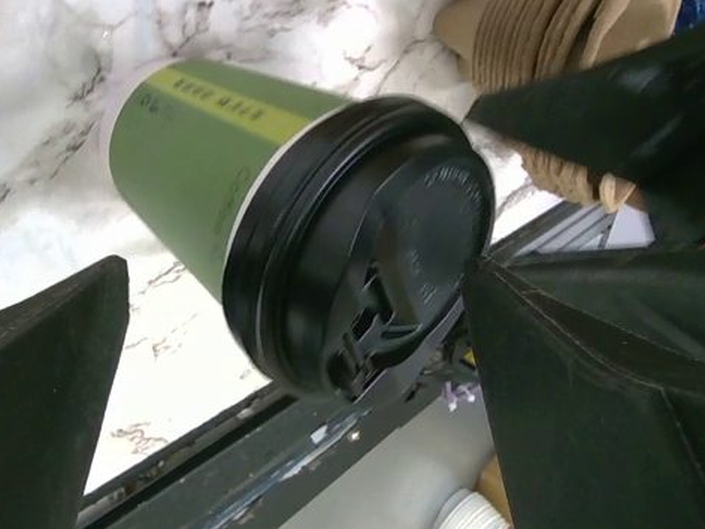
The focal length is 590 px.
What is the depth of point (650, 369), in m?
0.077
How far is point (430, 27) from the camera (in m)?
0.333
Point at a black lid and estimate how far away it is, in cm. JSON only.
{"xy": [362, 230], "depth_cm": 13.4}
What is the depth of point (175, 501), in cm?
34.3
